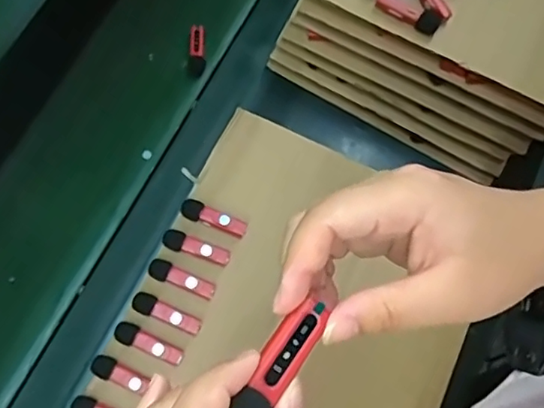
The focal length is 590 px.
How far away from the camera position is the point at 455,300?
0.24 m

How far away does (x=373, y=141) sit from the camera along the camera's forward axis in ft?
2.28

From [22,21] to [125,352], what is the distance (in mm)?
612

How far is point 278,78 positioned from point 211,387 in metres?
0.54

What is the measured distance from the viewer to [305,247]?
0.24 m

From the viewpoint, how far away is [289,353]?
0.23 metres

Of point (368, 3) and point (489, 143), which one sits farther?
point (489, 143)

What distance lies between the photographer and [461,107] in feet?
2.05

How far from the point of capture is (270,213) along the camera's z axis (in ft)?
1.91

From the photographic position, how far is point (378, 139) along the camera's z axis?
69.4 cm

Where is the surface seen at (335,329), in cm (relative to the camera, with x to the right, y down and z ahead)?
(2.6, 5.1, 23.8)

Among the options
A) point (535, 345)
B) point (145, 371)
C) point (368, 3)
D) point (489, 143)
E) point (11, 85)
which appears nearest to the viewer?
point (535, 345)

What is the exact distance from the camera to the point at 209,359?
0.54m

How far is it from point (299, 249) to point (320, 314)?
0.03 meters

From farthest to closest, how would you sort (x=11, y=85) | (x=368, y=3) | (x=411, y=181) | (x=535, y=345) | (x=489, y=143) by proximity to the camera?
(x=11, y=85), (x=489, y=143), (x=368, y=3), (x=535, y=345), (x=411, y=181)

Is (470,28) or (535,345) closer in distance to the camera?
(535,345)

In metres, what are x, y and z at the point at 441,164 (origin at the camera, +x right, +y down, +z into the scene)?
(0.198, -0.046, 0.686)

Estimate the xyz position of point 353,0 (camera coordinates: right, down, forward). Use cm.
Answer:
(8.1, -20.1, 57.9)

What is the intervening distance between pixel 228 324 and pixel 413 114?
0.31m

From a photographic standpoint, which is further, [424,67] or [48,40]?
[48,40]

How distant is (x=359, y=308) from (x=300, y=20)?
1.499 feet

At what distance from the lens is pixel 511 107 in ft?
1.95

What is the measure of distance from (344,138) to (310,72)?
0.284 ft
